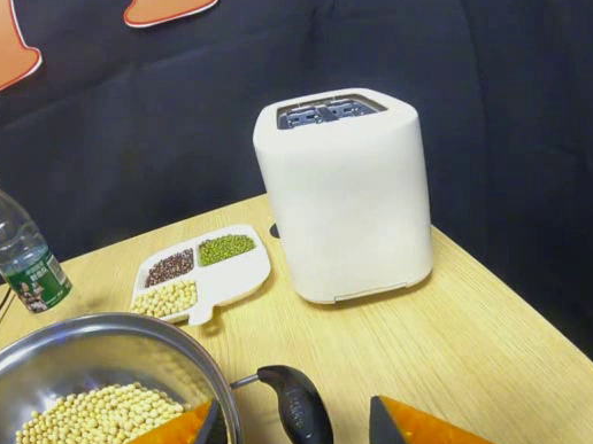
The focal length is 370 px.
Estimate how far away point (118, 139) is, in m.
0.519
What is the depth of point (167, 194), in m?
0.580
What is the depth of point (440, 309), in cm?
24.6
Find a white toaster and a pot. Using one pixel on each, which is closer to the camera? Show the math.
White toaster: pixel (339, 146), depth ~ 20.8 cm
Pot: pixel (105, 349), depth ~ 23.7 cm
Depths: 20.8 < 23.7
Answer: white toaster
